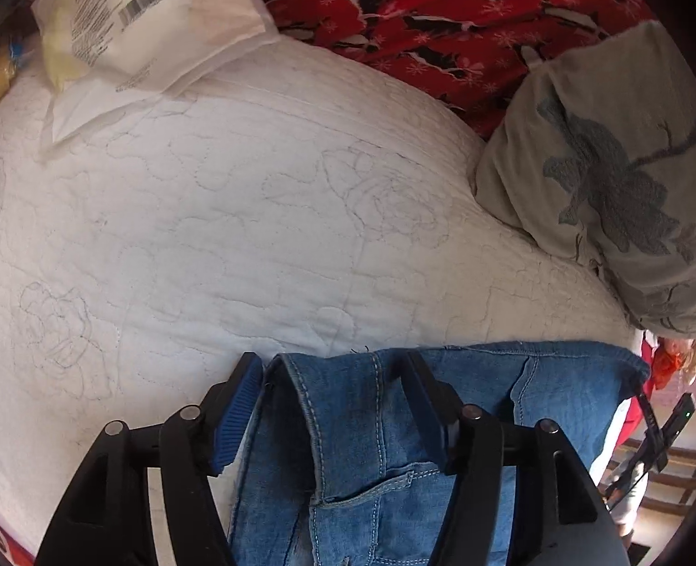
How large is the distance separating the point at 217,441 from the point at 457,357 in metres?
0.127

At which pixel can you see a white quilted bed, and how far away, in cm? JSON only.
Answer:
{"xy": [255, 223], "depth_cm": 12.3}

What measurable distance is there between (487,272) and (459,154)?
88mm

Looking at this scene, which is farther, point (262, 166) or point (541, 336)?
point (541, 336)

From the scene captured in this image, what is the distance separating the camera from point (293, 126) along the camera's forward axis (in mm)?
135

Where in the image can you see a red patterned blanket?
[414, 36]

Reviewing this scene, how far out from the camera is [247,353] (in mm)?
109

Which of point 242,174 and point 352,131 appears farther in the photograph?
point 352,131

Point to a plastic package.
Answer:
(141, 40)

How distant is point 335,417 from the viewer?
10.8cm

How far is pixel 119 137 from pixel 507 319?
10.51 inches

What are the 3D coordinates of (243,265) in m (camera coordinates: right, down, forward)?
(-0.046, -0.008, 0.120)

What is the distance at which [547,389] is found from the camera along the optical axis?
0.573ft

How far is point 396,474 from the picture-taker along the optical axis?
0.119m

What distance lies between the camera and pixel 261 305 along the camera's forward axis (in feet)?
0.398

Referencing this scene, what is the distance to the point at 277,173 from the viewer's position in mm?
129

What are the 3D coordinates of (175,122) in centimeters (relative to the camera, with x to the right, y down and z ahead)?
(-9.1, -8.6, 11.2)

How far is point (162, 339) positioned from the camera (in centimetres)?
10.5

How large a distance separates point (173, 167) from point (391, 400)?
0.506ft

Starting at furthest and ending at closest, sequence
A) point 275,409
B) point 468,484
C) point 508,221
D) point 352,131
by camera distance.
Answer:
point 508,221 > point 352,131 > point 275,409 > point 468,484
